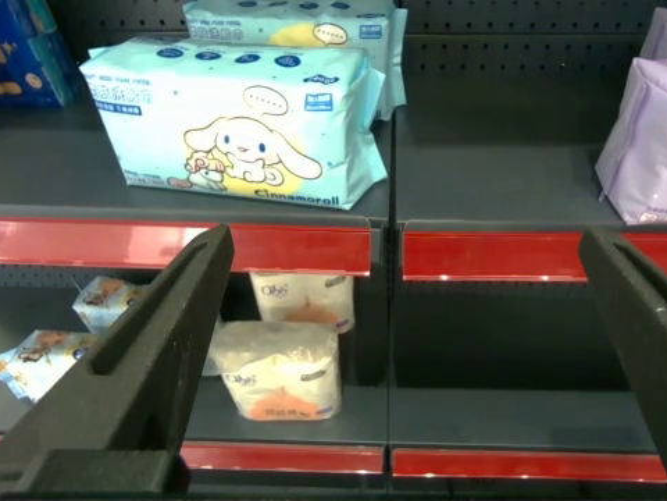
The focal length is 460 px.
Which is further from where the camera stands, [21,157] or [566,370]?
[566,370]

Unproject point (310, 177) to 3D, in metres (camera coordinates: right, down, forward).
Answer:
(-0.017, -0.055, 0.349)

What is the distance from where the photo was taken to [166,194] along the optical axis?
399 millimetres

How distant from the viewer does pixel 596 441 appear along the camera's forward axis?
62.4cm

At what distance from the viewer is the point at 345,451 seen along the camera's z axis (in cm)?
65.1

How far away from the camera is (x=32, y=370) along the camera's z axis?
69.2cm

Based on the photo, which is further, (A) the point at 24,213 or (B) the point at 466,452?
(B) the point at 466,452

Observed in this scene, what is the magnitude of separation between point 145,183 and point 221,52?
0.416ft

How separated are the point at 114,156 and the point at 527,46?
47.3cm

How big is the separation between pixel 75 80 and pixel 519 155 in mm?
514

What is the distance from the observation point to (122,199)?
1.299 ft

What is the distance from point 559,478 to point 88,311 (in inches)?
29.49

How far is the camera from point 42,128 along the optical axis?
0.512m

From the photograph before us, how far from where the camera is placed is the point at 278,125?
12.93 inches

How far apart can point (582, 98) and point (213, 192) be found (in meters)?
0.424

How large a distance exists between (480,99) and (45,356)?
68.5cm

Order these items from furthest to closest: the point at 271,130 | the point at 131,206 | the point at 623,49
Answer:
the point at 623,49 → the point at 131,206 → the point at 271,130

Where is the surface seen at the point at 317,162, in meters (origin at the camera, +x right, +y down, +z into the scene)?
(-0.011, -0.065, 0.340)

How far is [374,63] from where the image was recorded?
44.6cm

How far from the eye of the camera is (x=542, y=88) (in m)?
0.529

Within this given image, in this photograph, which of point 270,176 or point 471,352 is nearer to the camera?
point 270,176

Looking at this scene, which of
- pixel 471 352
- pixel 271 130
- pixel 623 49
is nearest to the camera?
pixel 271 130

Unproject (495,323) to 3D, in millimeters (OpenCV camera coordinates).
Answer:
(279, 126, 766)
